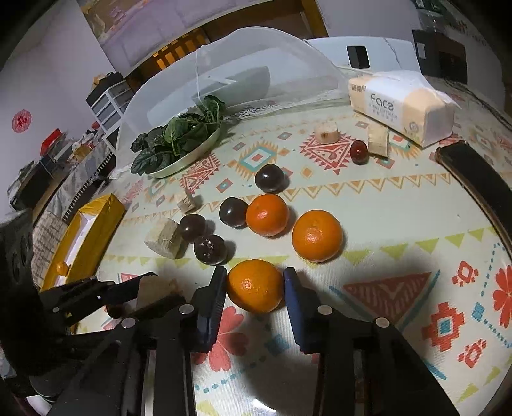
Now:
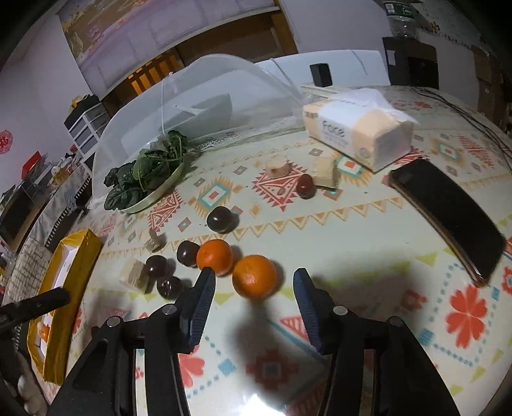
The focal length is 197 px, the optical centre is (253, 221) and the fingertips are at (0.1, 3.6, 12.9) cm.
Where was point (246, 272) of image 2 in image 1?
[312, 228]
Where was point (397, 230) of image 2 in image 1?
[449, 203]
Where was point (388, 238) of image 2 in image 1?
[441, 209]
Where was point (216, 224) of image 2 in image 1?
[266, 182]
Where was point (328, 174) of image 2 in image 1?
[383, 142]
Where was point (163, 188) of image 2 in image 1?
[196, 153]
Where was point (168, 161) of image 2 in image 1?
[205, 124]
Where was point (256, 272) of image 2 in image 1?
[324, 228]
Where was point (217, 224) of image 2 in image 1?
[267, 182]
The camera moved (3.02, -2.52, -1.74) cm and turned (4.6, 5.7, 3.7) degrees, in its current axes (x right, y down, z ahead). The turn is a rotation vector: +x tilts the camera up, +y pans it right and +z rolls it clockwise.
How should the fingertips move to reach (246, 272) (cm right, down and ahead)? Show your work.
Match in image 1: (312, 228)
Lens distortion: small
Without the rotation = (312, 228) rotated by (-4.6, -5.7, -3.7) degrees = (292, 240)
Disparity in x = 292 − 246 = 46 px
Pixels from centre = 292 − 253 = 39 px
Depth = (focal length × move right − pixels from centre × move ahead) / disparity = (197 × 3.02 − 39 × (-1.74)) / 46 = (594.94 − (-67.86)) / 46 = 662.8 / 46 = 14.4 cm
Right of the camera ≈ -0.5 cm
Down from the camera ≈ 3.9 cm
From the fingertips = (right, down, depth) − fingertips = (-0.5, 3.9, 14.4) − (0.1, 3.6, 12.9) = (-0.6, 0.3, 1.5) cm
Is that point where the fingertips would close? maybe
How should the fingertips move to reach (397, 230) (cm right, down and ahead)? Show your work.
Match in image 1: (449, 203)
Lens distortion: too large to triangulate
Depth ≈ 14.2 cm
Right of the camera ≈ 13.0 cm
Down from the camera ≈ 0.9 cm
From the fingertips = (right, down, depth) − fingertips = (13.0, 0.9, 14.2) − (0.1, 3.6, 12.9) = (12.9, -2.7, 1.3) cm
Is that point where the fingertips would close? no
